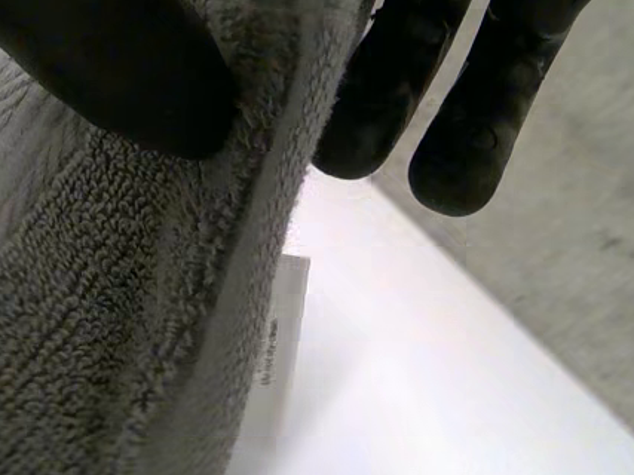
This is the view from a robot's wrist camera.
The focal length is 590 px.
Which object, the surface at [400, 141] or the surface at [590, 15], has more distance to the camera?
The surface at [400, 141].
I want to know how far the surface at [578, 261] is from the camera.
Around 20.6 inches.
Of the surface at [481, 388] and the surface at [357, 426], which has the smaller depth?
The surface at [357, 426].
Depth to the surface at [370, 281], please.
Around 17.9 inches.
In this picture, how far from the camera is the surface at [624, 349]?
Around 20.6 inches.
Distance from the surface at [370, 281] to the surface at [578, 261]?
Around 7.7 inches.
